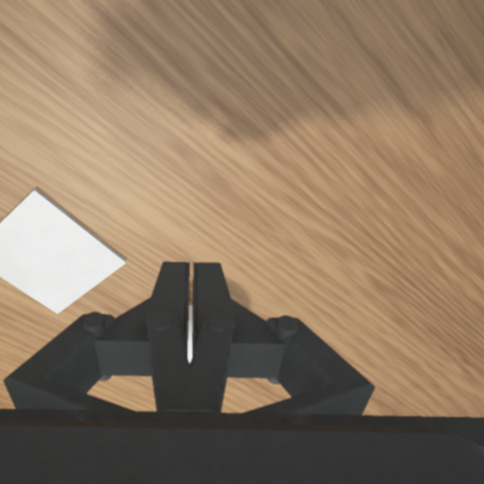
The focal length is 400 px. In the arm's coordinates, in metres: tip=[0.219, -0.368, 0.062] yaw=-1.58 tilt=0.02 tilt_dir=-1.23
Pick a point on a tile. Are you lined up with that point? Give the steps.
Tile: pixel (47, 253)
Spot straight below the gripper: (190, 182)
Offset right in the picture ≈ -0.063 m
Offset up in the picture ≈ -0.035 m
Picture right, in the arm's axes = (cos(yaw), sin(yaw)) = (cos(-1.58), sin(-1.58)) = (-0.009, -1.000)
Picture up, in the arm's axes = (-sin(yaw), cos(yaw)) = (1.000, -0.009)
Move = offset right · picture right + offset up · picture up = -0.063 · (-0.009, -1.000) + (-0.035) · (1.000, -0.009) = (-0.034, 0.063) m
New position = tip + move = (0.219, -0.368) + (-0.034, 0.063) = (0.185, -0.305) m
Length of the move = √((-0.034)² + 0.063²) = 0.072 m
Lined up (within 0.02 m)? 0.072 ≥ 0.02, so no
